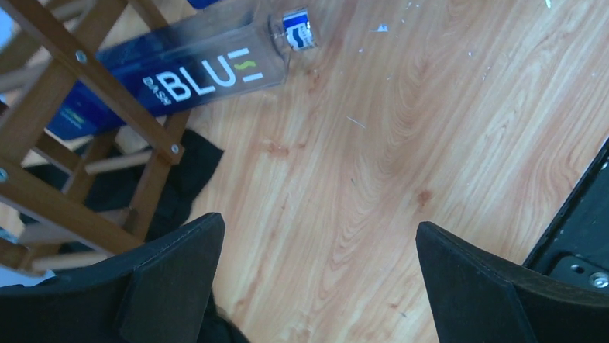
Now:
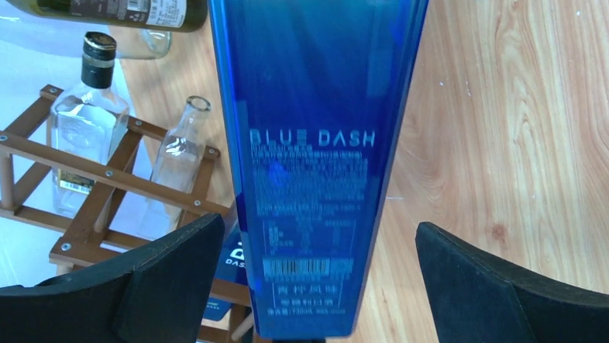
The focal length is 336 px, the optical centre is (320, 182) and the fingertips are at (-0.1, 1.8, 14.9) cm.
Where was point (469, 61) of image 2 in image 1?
[502, 52]
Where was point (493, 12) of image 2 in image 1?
[548, 27]
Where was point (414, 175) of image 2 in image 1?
[389, 114]
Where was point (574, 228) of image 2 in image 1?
[476, 219]
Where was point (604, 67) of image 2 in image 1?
[576, 122]
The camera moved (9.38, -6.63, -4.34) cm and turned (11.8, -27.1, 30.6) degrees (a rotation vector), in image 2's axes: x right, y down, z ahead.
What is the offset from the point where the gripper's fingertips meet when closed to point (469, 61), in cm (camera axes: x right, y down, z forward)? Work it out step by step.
Match in image 1: (502, 52)
Lens distortion: small
Corrected for the turn = (502, 52) rotated by (-11.8, 27.1, -30.6) degrees = (629, -52)
Shift in x = 629 - 469 = 160 px
Pixels from centre = 629 - 320 = 309 px
Depth = (focal length * move right - pixels from centre * move ahead) / shift = (336 * 9.38 - 309 * (-4.34)) / 160 = (3151.68 - (-1341.06)) / 160 = 4492.74 / 160 = 28.1 cm
Right of the camera ≈ 12.6 cm
Down from the camera ≈ -10.2 cm
Offset = (right, down, depth) - fingertips = (12.6, -10.2, 28.1) - (-0.1, 1.8, 14.9) = (12.7, -12.0, 13.2) cm
Between the fingers? no
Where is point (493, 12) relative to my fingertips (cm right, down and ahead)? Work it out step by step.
Match in image 1: (548, 27)
Lens distortion: small
Corrected for the turn = (548, 27) rotated by (-11.8, 27.1, -30.6) degrees = (672, -121)
Shift in x = 672 - 493 = 179 px
Pixels from centre = 672 - 320 = 352 px
Depth = (focal length * move right - pixels from centre * move ahead) / shift = (336 * 9.38 - 352 * (-4.34)) / 179 = (3151.68 - (-1527.68)) / 179 = 4679.36 / 179 = 26.1 cm
Right of the camera ≈ 13.6 cm
Down from the camera ≈ -13.4 cm
Offset = (right, down, depth) - fingertips = (13.6, -13.4, 26.1) - (-0.1, 1.8, 14.9) = (13.7, -15.2, 11.2) cm
Between the fingers? no
